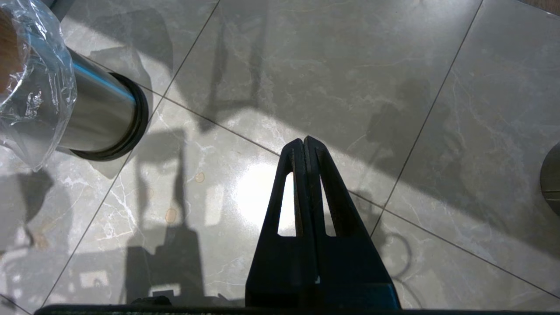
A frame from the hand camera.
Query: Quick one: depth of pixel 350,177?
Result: 63.2 cm.
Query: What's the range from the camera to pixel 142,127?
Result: 68.1 cm.
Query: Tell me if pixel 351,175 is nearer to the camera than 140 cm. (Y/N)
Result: Y.
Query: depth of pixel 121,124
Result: 63.5 cm.
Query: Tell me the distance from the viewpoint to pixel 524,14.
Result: 65.5 cm.
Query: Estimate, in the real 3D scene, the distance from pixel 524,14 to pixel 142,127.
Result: 94.2 cm.
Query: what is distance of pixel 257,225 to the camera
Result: 63.5 cm.
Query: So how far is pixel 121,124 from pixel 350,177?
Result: 53.0 cm.
